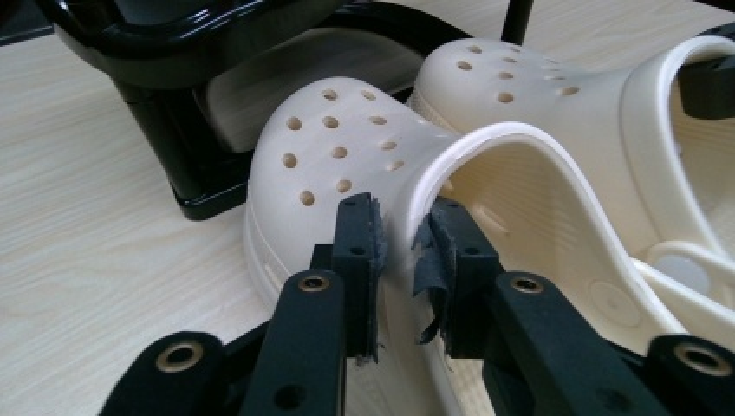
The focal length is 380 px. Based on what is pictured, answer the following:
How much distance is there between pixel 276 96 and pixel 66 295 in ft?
0.634

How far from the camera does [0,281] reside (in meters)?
0.199

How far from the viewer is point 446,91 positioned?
0.196 metres

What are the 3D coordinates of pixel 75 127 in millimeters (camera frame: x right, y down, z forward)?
(-225, -62, 287)

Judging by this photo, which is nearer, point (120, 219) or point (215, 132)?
point (120, 219)

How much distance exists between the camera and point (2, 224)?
225 mm

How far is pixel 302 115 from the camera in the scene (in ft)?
0.565

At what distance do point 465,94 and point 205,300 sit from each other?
0.545ft

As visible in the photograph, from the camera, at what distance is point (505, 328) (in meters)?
0.066

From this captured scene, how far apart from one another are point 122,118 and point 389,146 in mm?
247

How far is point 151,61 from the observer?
14.5 centimetres

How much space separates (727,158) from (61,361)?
0.297 m

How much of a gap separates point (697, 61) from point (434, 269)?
0.449 feet

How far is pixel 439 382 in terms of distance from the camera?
0.083 metres

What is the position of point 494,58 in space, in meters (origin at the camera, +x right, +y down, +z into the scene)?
(0.068, -0.081, 0.202)

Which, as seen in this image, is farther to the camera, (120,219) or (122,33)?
(120,219)

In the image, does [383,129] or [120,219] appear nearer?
[383,129]

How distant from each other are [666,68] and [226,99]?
28.1cm

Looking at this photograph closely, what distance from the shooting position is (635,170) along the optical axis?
0.345 feet

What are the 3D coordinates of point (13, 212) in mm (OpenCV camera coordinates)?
(-220, 2, 232)

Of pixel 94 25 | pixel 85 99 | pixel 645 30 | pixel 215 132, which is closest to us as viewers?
pixel 94 25

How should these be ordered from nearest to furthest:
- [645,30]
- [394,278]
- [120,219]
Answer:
[394,278] → [120,219] → [645,30]

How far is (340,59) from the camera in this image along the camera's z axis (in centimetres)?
33.5
